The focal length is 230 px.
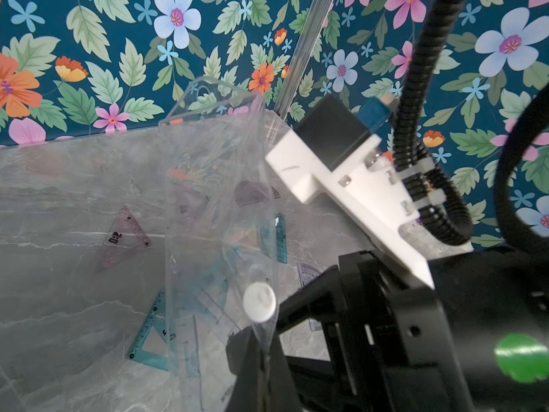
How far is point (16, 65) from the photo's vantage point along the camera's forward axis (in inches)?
12.07

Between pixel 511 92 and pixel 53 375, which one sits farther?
pixel 511 92

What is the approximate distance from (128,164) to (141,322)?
25.5 centimetres

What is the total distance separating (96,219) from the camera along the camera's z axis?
320mm

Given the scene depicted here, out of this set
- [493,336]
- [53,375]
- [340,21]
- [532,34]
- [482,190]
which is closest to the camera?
[493,336]

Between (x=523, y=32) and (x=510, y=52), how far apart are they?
0.97 inches

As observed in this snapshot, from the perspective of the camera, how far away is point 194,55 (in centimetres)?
46.1

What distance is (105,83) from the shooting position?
0.391 m

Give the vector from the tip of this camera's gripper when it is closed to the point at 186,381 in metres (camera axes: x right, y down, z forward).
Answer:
(-0.093, 0.129, 0.153)

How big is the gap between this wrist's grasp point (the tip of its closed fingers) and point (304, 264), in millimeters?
313

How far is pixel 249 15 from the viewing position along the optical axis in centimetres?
48.3

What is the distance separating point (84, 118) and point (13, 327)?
32.8cm

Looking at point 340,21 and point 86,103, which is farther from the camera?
point 340,21

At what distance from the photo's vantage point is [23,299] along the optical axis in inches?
9.43

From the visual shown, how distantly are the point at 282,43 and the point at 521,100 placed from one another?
49.2 cm

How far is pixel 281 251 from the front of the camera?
40.2 cm

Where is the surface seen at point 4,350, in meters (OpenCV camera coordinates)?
(-0.262, 0.131, 0.213)

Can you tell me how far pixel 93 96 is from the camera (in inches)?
15.42

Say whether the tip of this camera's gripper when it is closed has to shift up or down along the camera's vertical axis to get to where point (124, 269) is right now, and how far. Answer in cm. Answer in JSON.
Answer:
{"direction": "down", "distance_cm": 2.6}

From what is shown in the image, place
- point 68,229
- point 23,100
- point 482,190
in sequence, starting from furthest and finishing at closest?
point 482,190 → point 23,100 → point 68,229

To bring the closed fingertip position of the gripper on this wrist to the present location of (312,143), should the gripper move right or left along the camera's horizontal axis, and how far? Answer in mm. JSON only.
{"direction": "right", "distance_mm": 19}

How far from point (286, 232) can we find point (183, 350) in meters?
0.237

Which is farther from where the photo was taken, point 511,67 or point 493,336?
point 511,67

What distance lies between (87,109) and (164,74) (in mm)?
149

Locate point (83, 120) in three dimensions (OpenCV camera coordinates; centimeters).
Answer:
(-34.4, -14.4, 40.4)

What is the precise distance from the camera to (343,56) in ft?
1.892

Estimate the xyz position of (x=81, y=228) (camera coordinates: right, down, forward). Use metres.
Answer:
(-0.262, 0.029, 0.305)
